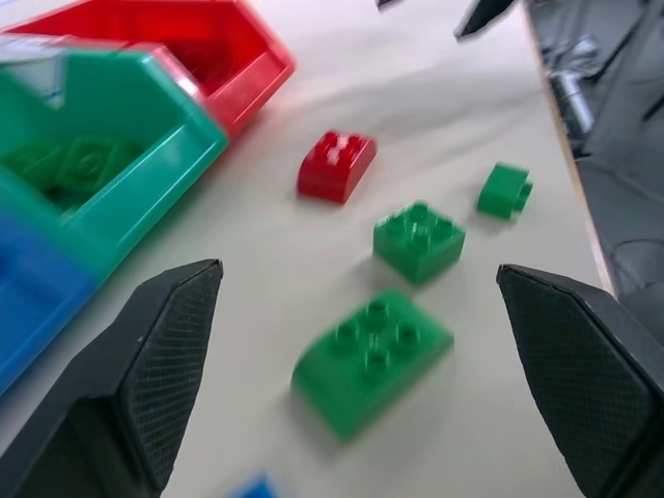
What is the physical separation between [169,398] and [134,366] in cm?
1.3

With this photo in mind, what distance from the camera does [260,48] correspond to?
12.85 inches

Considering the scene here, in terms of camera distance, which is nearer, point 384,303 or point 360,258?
point 384,303

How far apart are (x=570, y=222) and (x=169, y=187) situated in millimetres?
215

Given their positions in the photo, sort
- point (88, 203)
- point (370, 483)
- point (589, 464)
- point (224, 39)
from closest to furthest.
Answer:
point (589, 464) < point (370, 483) < point (88, 203) < point (224, 39)

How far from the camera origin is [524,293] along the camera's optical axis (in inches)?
3.60

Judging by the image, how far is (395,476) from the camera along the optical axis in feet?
0.442

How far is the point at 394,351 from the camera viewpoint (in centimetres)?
15.0

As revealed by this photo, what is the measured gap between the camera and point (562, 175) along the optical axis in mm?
252

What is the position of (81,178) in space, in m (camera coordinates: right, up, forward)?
(-0.155, 0.044, 0.251)

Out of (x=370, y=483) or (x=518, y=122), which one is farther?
(x=518, y=122)

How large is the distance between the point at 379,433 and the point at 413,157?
0.187 meters

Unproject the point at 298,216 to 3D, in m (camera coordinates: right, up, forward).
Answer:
(-0.019, 0.020, 0.238)

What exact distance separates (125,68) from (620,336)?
0.272 metres

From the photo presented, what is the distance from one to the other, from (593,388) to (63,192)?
0.291m

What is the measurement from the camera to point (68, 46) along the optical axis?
0.828 feet

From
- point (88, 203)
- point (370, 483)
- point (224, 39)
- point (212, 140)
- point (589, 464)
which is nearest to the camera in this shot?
point (589, 464)

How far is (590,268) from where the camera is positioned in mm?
197

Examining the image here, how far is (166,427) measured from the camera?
0.068 m

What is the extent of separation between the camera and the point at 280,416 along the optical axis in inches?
6.01

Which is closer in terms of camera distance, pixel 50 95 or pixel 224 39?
pixel 50 95

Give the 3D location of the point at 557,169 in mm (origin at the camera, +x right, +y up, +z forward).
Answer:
(143, 51, 257)

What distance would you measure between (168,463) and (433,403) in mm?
108
